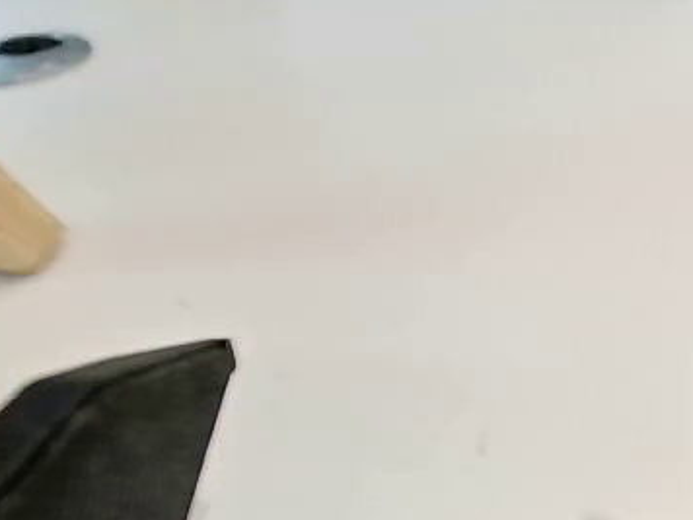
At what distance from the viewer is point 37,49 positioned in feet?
1.045

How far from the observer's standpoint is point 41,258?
0.594 feet

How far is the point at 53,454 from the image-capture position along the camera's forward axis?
64 millimetres

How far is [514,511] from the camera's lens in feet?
0.352

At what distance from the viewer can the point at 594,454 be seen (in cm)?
11.4

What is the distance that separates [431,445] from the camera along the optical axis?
0.122 meters

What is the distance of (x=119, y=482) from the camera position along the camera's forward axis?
7.2 centimetres
